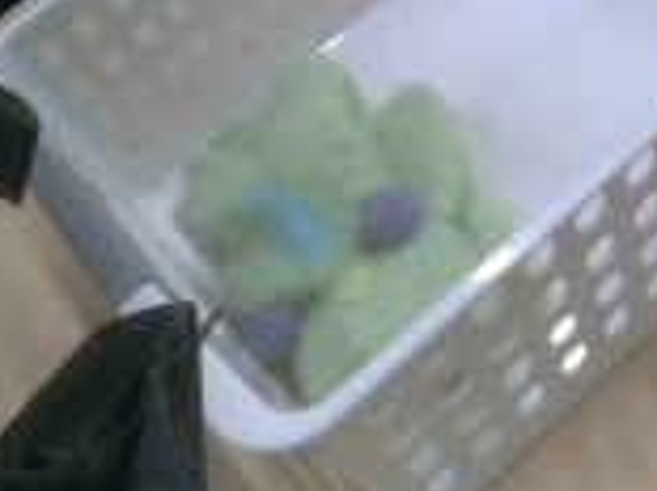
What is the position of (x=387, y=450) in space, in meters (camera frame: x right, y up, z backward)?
(0.013, -0.044, -0.196)

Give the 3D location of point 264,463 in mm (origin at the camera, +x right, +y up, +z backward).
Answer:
(-19, -65, -272)

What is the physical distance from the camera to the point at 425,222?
0.820 feet

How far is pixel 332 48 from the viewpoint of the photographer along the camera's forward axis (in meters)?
0.37

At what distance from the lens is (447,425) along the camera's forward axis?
0.20 m

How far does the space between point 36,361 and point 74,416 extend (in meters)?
0.28

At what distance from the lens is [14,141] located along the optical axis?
20.9cm

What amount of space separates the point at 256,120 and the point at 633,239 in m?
0.13

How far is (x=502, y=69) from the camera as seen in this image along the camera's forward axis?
32.5 centimetres

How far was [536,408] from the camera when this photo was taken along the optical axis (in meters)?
0.23

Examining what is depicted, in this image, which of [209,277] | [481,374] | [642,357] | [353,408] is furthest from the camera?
[209,277]

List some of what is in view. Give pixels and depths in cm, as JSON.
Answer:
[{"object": "green plush toy", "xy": [345, 243], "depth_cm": 25.2}]

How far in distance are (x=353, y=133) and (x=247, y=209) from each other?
3.6 centimetres

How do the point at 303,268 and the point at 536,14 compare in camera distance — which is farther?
the point at 536,14

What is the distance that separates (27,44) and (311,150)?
0.395 feet

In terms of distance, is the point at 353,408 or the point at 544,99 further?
the point at 544,99

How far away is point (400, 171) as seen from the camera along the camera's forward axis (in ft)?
0.85

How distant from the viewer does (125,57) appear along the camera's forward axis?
33.6 centimetres
